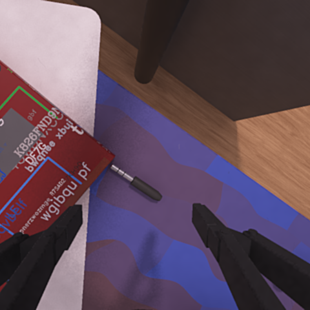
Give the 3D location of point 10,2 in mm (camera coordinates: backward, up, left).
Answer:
(-200, 161, 152)

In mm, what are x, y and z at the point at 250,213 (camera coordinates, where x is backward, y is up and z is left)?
(-260, -76, -123)

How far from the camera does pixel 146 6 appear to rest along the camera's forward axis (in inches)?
17.72

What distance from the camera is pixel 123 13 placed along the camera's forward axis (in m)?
0.708

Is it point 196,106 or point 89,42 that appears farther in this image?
point 196,106

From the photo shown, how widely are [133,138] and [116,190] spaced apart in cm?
6.5

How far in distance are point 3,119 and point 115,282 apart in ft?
0.712

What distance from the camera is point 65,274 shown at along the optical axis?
0.223m

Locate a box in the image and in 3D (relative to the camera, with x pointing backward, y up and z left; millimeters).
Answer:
(2, 156), at (-180, -2, 146)

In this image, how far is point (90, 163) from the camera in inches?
7.68

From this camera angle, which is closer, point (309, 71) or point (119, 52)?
point (309, 71)

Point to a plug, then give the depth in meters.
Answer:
[139,184], 0.222 meters

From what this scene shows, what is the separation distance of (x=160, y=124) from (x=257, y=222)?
7.08 inches

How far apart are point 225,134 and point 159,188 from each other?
32.57 inches

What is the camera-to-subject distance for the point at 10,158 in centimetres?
18.2

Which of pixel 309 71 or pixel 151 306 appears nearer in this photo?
pixel 151 306

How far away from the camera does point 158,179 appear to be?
0.237m

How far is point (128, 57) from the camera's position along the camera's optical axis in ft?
2.890

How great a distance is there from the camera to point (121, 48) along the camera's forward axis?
34.39 inches
